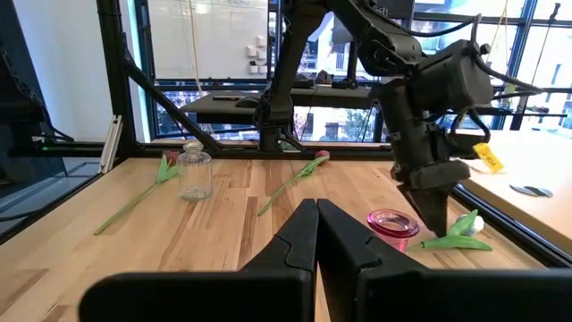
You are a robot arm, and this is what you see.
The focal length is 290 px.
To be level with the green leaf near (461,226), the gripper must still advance 10.5 inches.
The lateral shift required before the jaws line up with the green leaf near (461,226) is 9.4 inches right.
